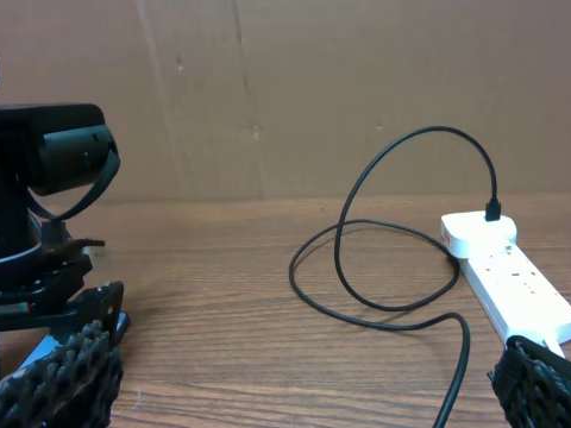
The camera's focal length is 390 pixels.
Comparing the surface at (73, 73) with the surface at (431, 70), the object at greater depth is the surface at (73, 73).
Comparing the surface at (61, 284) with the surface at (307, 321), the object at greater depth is the surface at (307, 321).
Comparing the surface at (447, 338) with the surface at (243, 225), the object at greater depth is the surface at (243, 225).
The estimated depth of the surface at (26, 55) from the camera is 24.6 inches.
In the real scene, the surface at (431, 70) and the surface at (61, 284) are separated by 19.4 inches, point to point.
